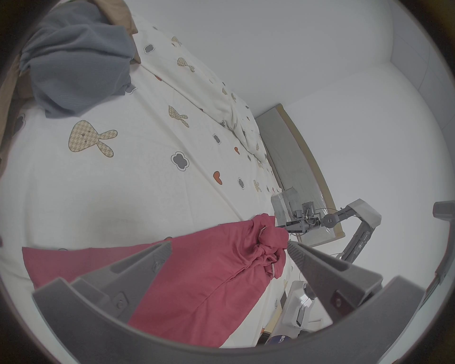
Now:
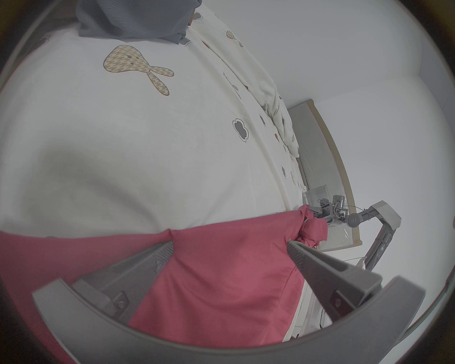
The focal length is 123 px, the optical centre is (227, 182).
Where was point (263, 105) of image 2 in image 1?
[221, 122]
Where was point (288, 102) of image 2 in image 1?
[259, 109]
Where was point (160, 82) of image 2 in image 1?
[106, 147]
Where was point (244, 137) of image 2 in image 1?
[183, 167]
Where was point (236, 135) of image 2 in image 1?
[174, 168]
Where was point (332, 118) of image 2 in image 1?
[302, 119]
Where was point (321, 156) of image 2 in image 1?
[293, 157]
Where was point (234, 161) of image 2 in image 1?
[168, 191]
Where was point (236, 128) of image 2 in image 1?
[174, 161]
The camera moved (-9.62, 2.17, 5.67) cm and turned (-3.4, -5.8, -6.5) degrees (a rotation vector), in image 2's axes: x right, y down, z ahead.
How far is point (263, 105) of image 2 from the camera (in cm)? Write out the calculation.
In image 1: (221, 122)
Lens distortion: too large to triangulate
Estimated depth ≈ 47.6 cm
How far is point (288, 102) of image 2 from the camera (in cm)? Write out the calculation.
In image 1: (259, 109)
Lens distortion: too large to triangulate
Estimated depth ≈ 111.3 cm
